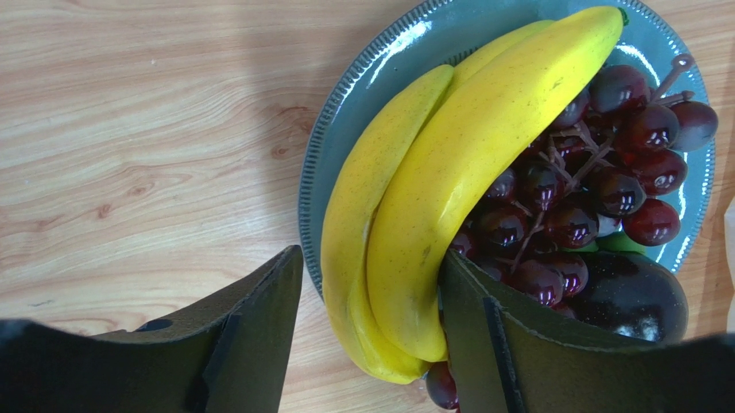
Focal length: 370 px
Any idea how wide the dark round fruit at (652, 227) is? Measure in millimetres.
21
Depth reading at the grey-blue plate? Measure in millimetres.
165
